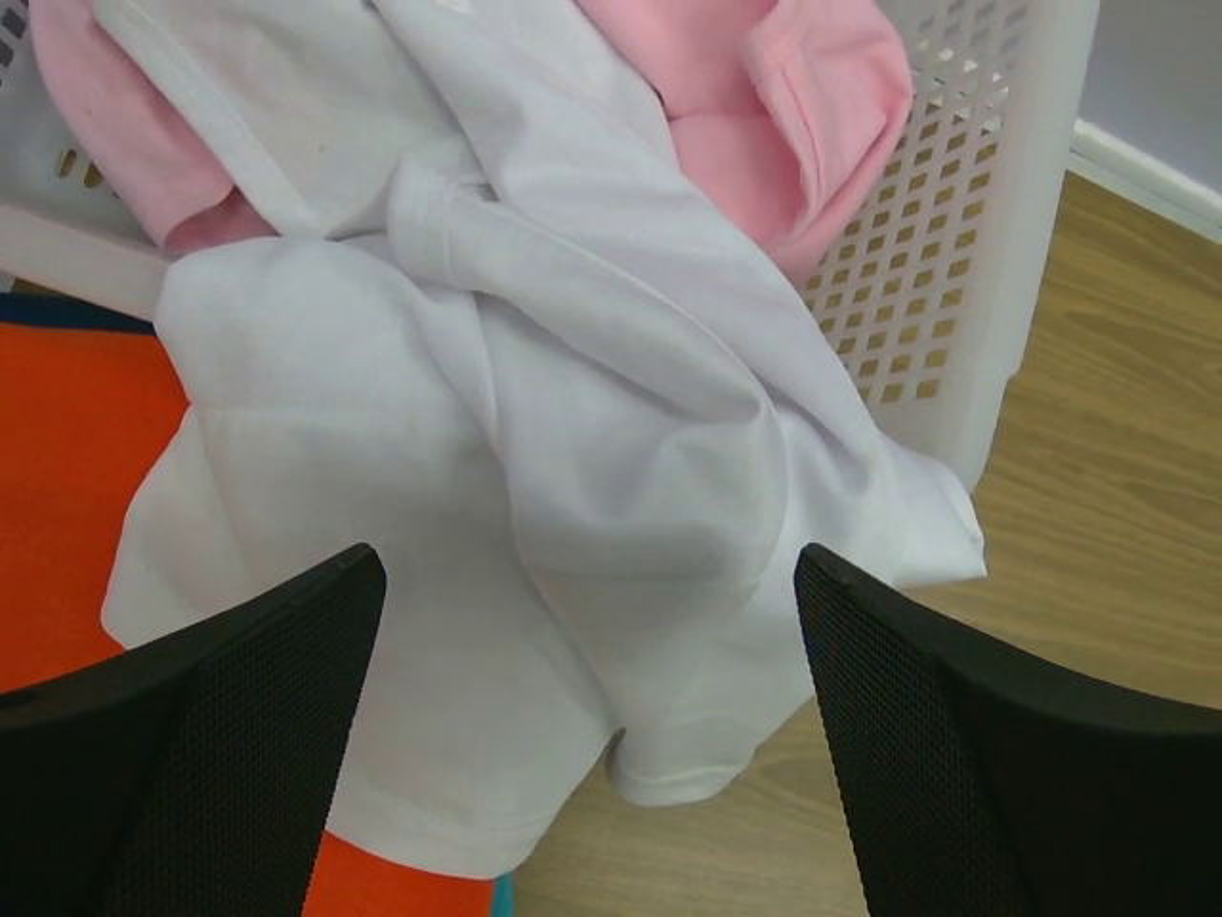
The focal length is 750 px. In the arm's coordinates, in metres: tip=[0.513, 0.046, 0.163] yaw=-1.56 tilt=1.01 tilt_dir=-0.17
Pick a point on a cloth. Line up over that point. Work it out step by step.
Cloth: at (587, 425)
Spot straight below the gripper: (566, 560)
Error right in the picture ≈ 0.003 m
Error up in the picture ≈ 0.029 m
Picture right, in the arm's axes = (cos(yaw), sin(yaw)) = (cos(-1.56), sin(-1.56)) = (0.011, -1.000)
Picture up, in the arm's axes = (-sin(yaw), cos(yaw)) = (1.000, 0.011)
Move = error right × picture right + error up × picture up = 0.003 × (0.011, -1.000) + 0.029 × (1.000, 0.011) = (0.029, -0.003) m
Goal = tip + move = (0.513, 0.046) + (0.029, -0.003) = (0.542, 0.043) m
Distance to move = √(0.029² + (-0.003)²) = 0.029 m
Lined up already (within 0.02 m)? 0.029 ≥ 0.02, so no
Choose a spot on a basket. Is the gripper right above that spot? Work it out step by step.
Basket: at (923, 297)
Spot straight below the gripper: (566, 560)
Error right in the picture ≈ 0.127 m
Error up in the picture ≈ 0.084 m
Picture right, in the arm's axes = (cos(yaw), sin(yaw)) = (cos(-1.56), sin(-1.56)) = (0.011, -1.000)
Picture up, in the arm's axes = (-sin(yaw), cos(yaw)) = (1.000, 0.011)
Move = error right × picture right + error up × picture up = 0.127 × (0.011, -1.000) + 0.084 × (1.000, 0.011) = (0.085, -0.126) m
Goal = tip + move = (0.513, 0.046) + (0.085, -0.126) = (0.598, -0.080) m
Distance to move = √(0.085² + (-0.126)²) = 0.152 m
Lined up (within 0.02 m)? 0.152 ≥ 0.02, so no
